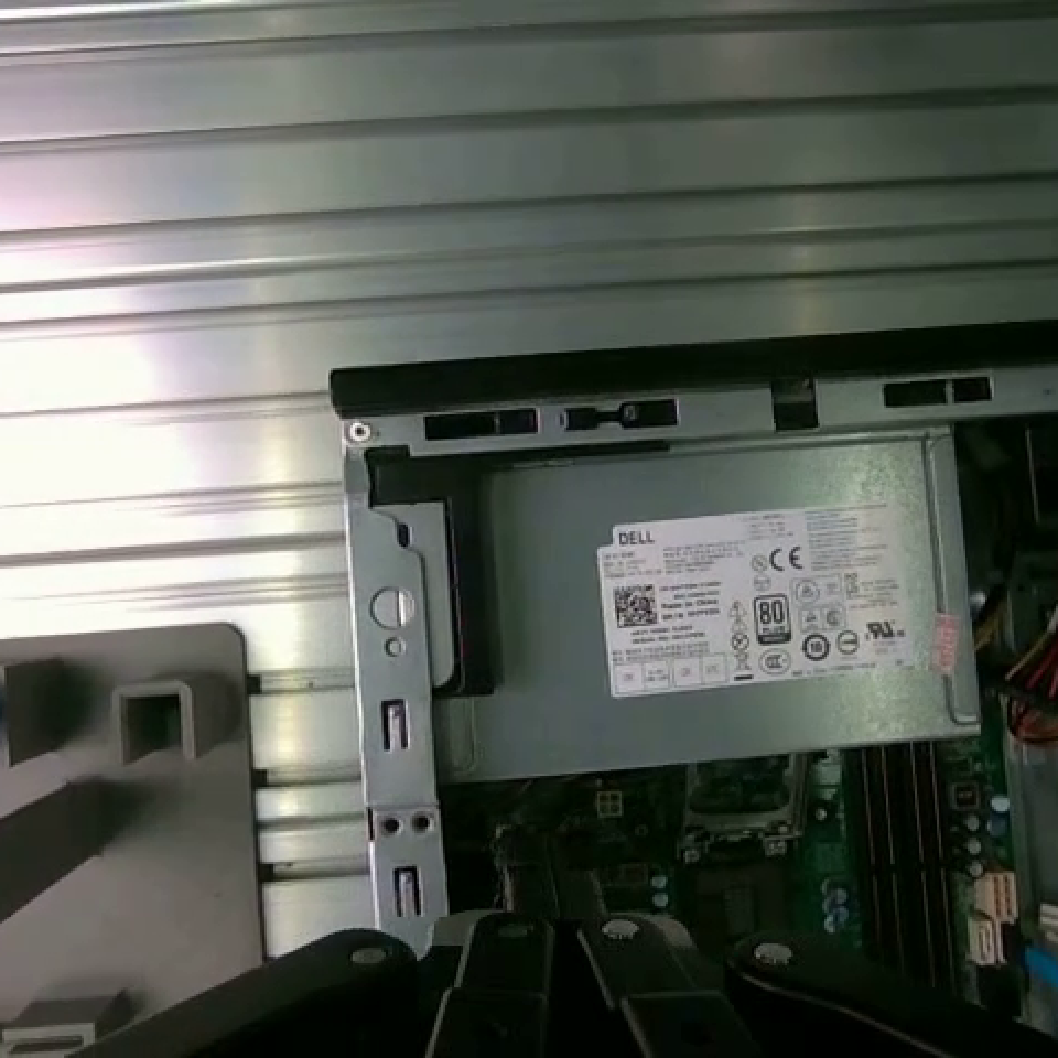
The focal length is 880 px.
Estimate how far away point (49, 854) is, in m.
0.31
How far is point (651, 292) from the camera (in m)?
0.38
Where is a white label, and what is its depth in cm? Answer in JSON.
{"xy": [763, 596], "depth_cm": 21.7}
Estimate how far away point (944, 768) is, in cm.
35.4
